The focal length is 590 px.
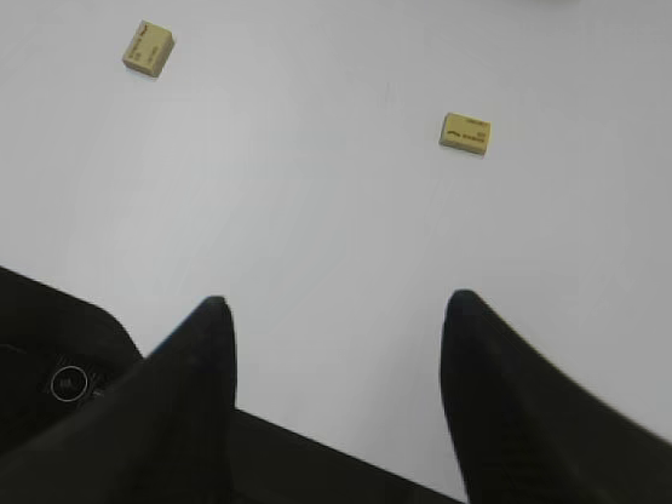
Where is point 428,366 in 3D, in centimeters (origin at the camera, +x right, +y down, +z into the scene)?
(5.9, 7.3, 38.6)

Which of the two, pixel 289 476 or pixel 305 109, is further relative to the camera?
pixel 289 476

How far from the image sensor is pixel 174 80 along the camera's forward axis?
405 mm

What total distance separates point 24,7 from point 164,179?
15.5 cm

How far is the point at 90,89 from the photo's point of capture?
39.8 cm

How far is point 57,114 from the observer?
1.289ft

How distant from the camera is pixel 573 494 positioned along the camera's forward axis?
0.206ft

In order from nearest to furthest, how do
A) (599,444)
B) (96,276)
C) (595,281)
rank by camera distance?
(599,444) → (96,276) → (595,281)

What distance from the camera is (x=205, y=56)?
1.346 ft

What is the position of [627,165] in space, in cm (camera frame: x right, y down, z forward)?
(21.2, -6.3, 42.6)

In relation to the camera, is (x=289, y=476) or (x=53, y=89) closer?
(x=53, y=89)

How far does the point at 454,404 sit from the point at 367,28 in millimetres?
366

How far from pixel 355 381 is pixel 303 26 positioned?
250 mm

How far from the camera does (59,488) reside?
0.064 m

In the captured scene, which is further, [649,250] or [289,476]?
[289,476]

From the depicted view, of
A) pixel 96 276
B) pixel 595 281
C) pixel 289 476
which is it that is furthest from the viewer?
pixel 289 476

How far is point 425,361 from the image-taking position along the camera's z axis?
386mm

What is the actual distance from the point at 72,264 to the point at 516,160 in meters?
0.305

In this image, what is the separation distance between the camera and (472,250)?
0.403m

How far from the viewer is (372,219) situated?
0.401m

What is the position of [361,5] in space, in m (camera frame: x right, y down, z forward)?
(0.019, -0.182, 0.429)

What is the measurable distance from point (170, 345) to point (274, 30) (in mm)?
366

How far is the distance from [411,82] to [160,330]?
24.0 cm
